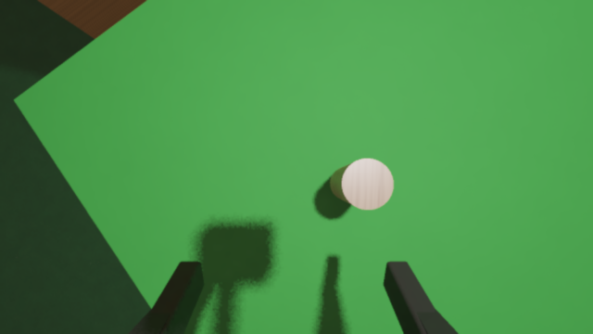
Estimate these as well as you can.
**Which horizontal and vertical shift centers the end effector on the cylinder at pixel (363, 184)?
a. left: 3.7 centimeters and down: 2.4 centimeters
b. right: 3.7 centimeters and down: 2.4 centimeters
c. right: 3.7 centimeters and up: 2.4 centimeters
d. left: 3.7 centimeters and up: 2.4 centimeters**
c

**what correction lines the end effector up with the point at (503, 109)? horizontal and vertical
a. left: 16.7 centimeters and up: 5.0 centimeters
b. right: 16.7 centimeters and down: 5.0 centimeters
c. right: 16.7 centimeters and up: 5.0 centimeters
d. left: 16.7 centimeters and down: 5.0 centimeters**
c

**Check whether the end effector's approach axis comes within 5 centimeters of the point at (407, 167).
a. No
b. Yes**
a

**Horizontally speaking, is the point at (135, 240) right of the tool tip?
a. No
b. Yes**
a

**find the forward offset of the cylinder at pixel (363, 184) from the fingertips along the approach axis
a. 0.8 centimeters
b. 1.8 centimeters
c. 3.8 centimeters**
c

